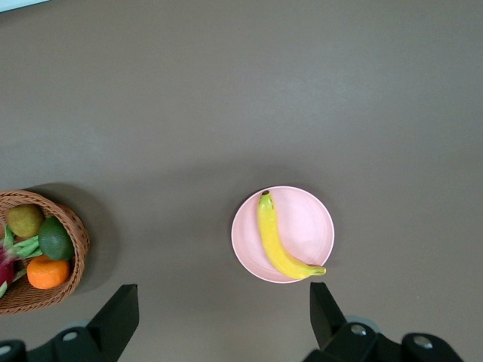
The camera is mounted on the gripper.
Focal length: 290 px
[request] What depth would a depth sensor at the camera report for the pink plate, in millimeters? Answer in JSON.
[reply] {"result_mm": 576}
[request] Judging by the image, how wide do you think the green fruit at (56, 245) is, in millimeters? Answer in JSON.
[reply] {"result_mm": 54}
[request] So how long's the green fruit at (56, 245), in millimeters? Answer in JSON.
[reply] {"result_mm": 82}
